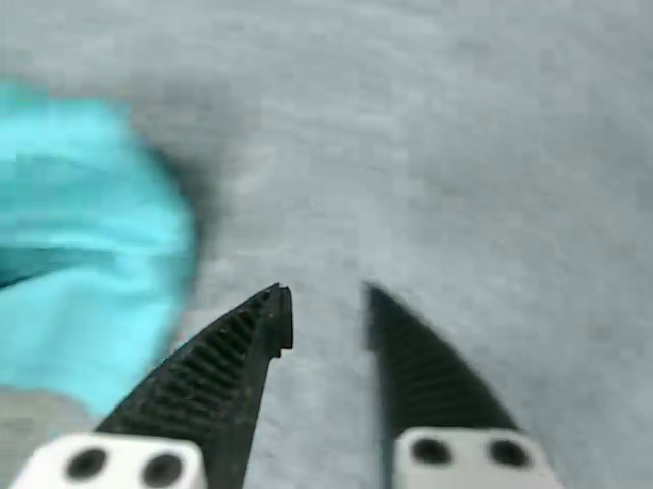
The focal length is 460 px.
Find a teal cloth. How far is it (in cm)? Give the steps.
Location: (96, 223)
Edge pixels: (96, 101), (96, 414)
Apparent size = 414 − 101 = 313 px
Actual size ≈ 13.7 cm
Distance from the camera = focal length × actual size ÷ apparent size = 460 × 13.7 ÷ 313 = 20.1 cm
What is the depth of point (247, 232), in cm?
19.5
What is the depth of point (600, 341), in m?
0.211
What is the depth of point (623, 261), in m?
0.204
